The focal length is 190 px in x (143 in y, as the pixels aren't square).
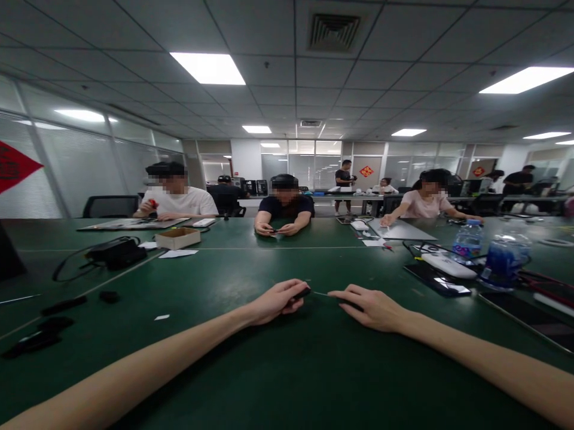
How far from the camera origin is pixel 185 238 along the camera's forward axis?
78.8 centimetres

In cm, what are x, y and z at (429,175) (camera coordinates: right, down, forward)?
(109.4, -40.8, 131.3)

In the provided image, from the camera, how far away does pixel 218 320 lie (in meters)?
0.309

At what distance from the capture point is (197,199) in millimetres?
1574

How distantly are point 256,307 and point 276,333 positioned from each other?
0.069 m

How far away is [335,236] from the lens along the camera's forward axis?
1064 mm

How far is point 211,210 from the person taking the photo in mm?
1608

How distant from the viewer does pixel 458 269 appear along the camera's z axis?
1.563 ft

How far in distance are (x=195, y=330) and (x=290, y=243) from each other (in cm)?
65.1

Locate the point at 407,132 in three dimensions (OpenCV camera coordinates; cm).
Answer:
(281.0, -256.0, 404.4)

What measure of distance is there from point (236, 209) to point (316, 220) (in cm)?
185.7

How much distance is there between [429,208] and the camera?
1.484 m

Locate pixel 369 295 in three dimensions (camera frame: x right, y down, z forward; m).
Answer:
(0.158, 0.203, 0.337)

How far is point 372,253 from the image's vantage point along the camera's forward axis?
40.38 inches

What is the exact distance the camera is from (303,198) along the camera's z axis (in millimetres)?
1269
